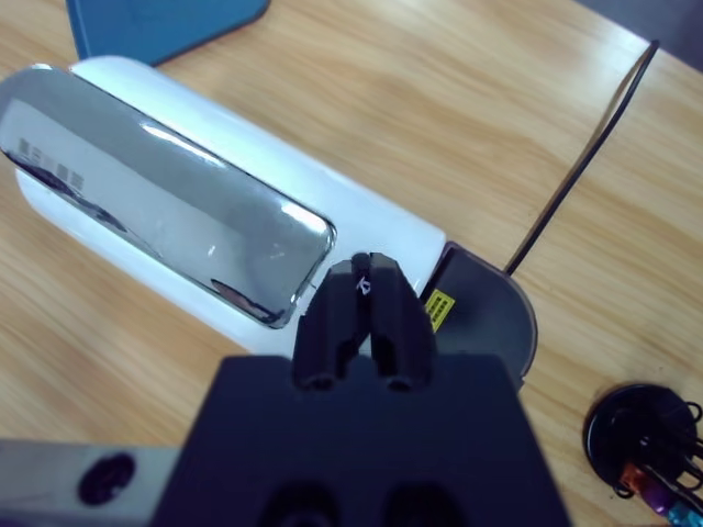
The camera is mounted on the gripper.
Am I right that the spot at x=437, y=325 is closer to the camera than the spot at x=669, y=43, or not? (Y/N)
Y

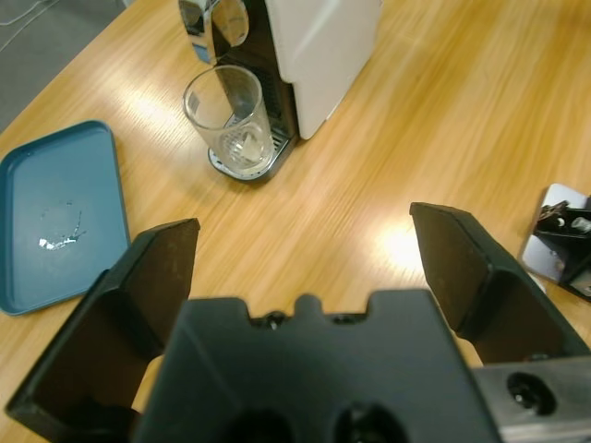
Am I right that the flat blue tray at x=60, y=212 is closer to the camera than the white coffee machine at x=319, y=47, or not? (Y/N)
N

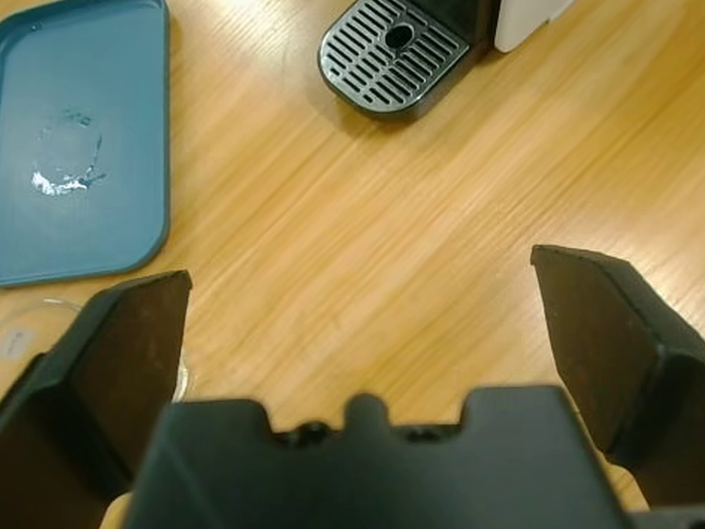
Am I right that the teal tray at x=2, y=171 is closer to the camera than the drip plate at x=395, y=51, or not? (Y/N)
N

